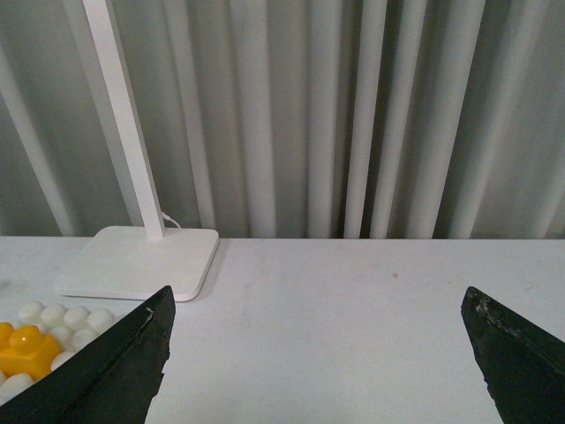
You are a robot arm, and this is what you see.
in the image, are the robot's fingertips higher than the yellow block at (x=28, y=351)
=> yes
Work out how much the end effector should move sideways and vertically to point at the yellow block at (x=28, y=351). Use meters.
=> 0.259 meters to the left / 0.217 meters down
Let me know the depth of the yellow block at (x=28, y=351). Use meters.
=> 0.344 meters
